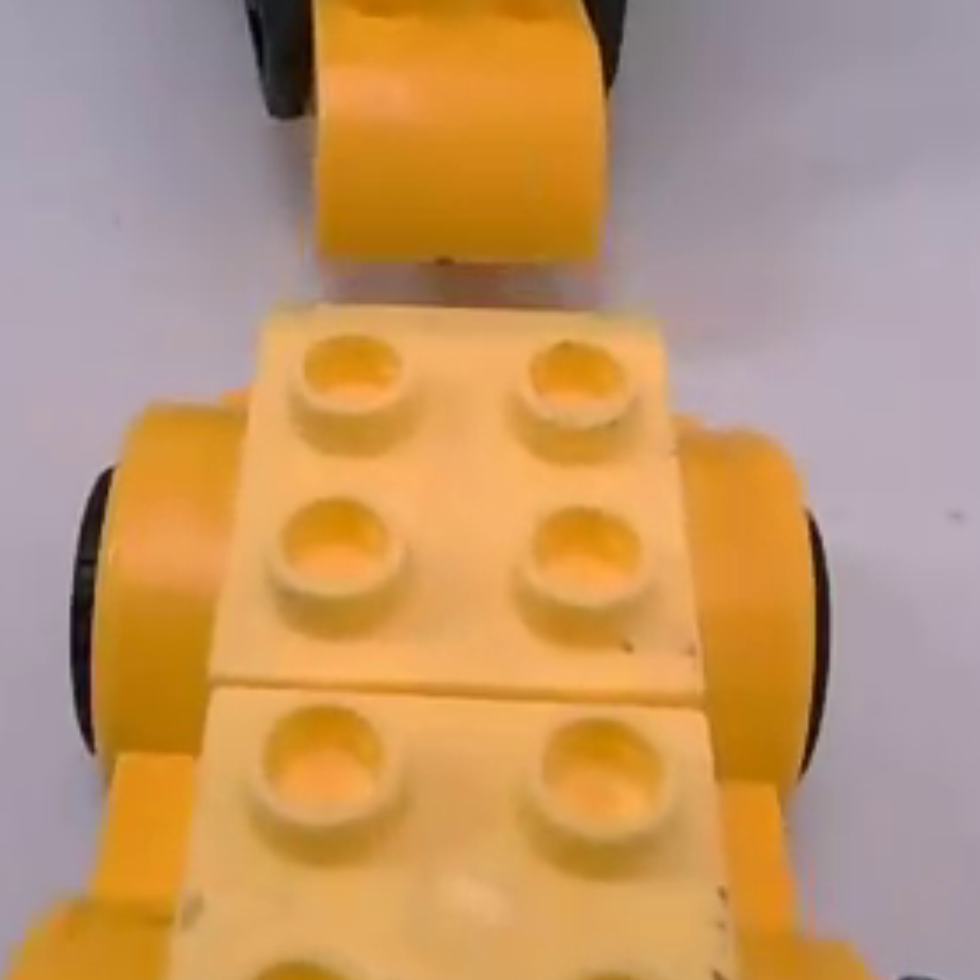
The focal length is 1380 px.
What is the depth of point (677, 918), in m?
0.078
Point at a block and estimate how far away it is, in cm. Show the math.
Pixel: (460, 68)
Endpoints: (316, 73), (600, 73)
Apparent size = 600 − 316 = 284 px
True size ≈ 3.1 cm
Depth = focal length × true size ÷ apparent size = 1380 × 3.1 ÷ 284 = 15.1 cm
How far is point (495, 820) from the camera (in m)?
0.081
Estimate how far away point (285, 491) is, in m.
0.096
